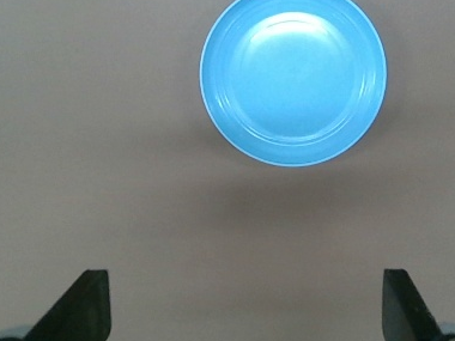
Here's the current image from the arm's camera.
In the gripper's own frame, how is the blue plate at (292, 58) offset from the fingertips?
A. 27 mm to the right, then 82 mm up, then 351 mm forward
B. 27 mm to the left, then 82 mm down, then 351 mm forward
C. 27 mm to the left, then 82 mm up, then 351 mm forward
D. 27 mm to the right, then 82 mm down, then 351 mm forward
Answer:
A
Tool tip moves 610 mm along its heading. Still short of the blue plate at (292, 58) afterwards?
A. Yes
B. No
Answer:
B
